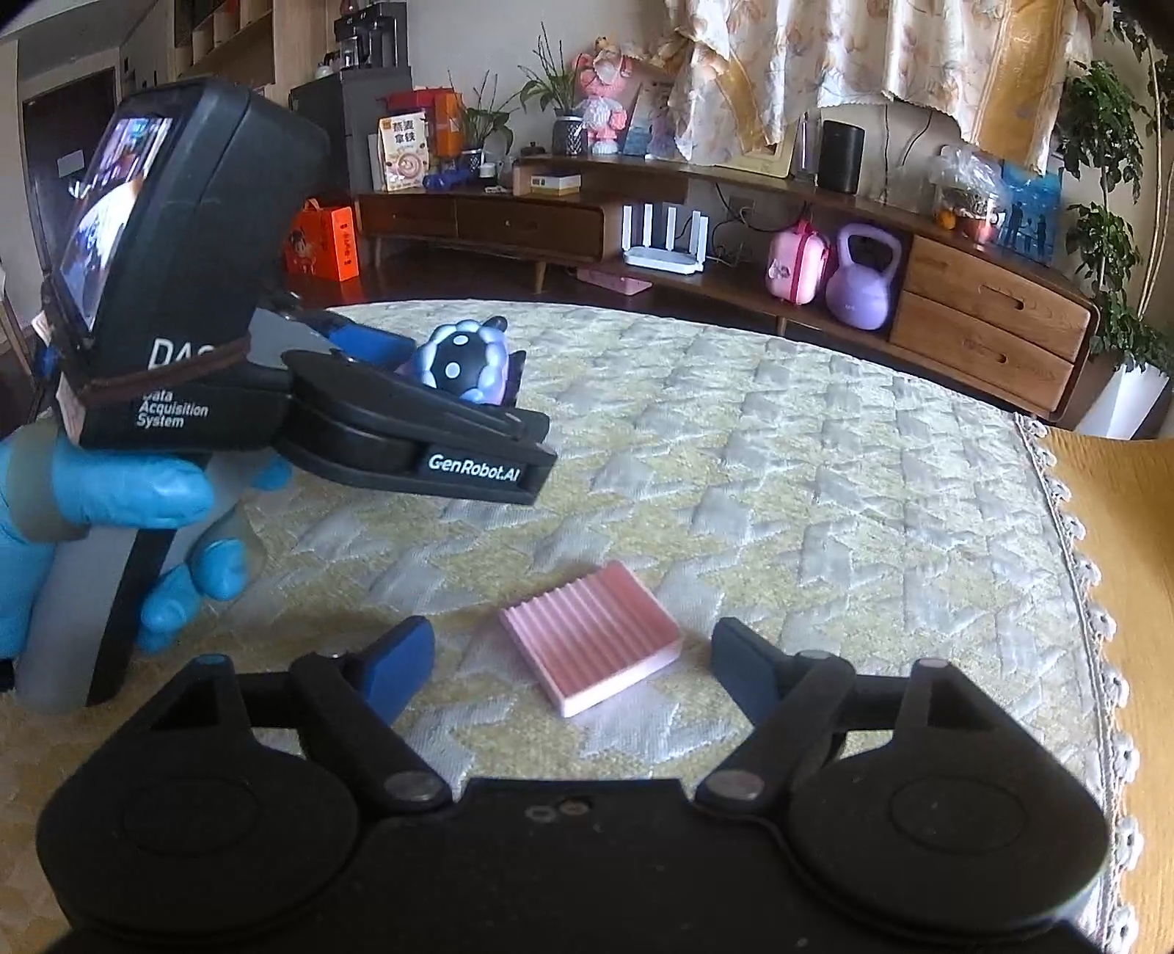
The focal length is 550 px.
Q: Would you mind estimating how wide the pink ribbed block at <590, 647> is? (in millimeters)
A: 43 mm
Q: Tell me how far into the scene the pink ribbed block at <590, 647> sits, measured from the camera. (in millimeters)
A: 153 mm
